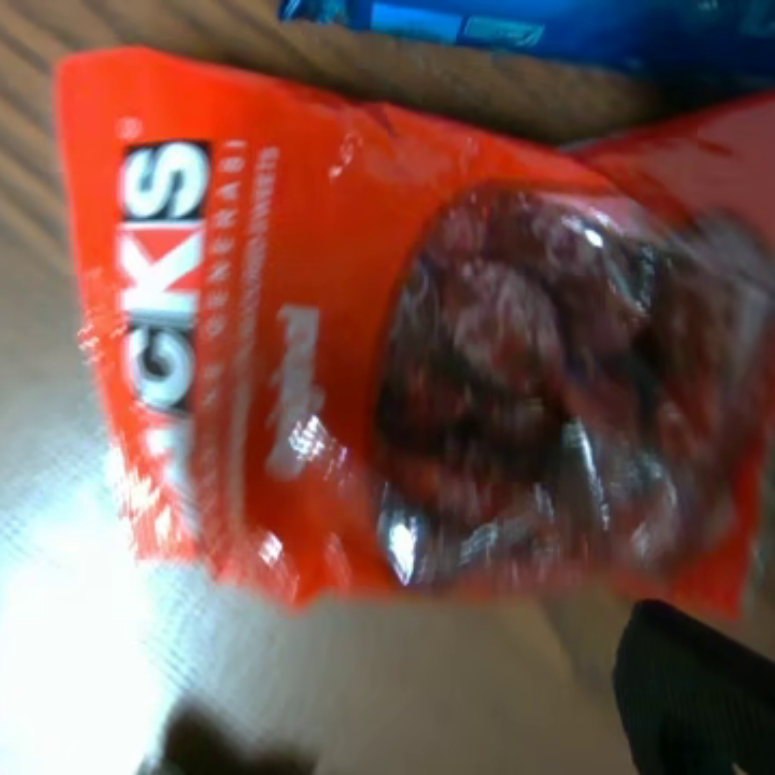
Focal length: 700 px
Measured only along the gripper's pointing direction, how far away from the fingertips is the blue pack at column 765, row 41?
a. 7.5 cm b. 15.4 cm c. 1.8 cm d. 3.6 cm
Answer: a. 7.5 cm
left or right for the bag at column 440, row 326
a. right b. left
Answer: a. right
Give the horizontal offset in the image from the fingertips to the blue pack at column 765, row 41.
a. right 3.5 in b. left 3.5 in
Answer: a. right 3.5 in
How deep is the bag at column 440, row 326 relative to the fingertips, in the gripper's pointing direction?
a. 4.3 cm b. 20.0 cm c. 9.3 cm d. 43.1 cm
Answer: a. 4.3 cm
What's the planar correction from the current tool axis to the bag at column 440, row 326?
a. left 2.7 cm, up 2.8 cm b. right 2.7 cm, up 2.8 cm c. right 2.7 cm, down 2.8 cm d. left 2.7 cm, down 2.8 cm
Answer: b. right 2.7 cm, up 2.8 cm
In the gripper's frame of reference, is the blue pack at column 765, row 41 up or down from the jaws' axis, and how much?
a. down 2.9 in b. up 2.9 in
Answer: b. up 2.9 in
